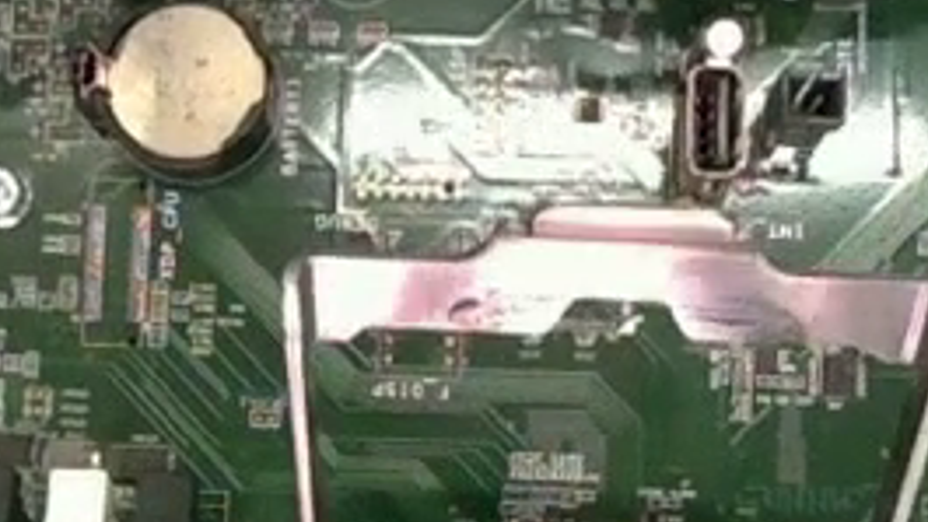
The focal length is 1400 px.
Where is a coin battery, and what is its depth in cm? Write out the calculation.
Position in the image: (194, 85)
Endpoints: (131, 17), (236, 175)
Apparent span = √((236 - 131)² + (175 - 17)²) = 190 px
True span ≈ 2.3 cm
Distance = focal length × true span / apparent span = 1400 × 2.3 / 190 = 16.9 cm
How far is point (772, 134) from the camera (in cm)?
17.5
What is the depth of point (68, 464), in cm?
17.3
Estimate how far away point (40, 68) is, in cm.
17.8
